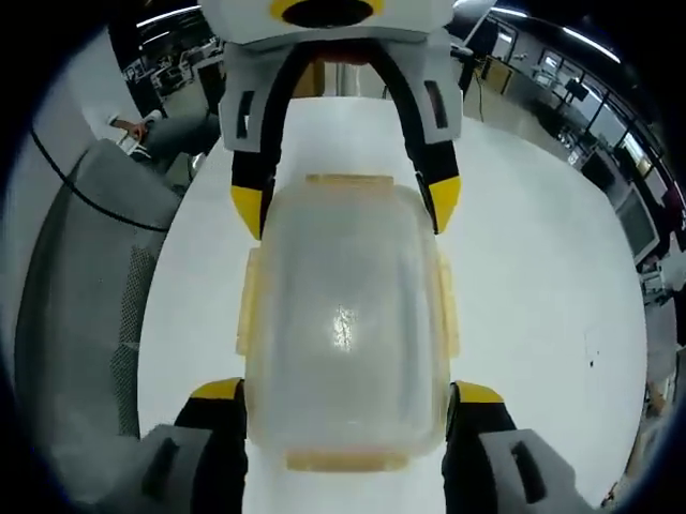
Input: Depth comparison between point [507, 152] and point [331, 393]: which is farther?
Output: point [507, 152]
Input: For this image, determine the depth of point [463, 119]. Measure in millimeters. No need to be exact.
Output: ~342 millimetres
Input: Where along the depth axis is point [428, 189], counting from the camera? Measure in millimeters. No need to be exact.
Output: ~120 millimetres
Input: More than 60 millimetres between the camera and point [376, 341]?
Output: yes
